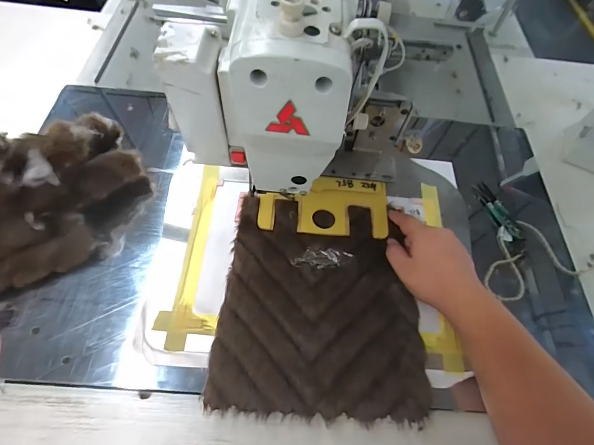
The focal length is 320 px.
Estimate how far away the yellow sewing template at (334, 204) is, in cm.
46.4
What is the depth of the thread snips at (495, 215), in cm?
49.5
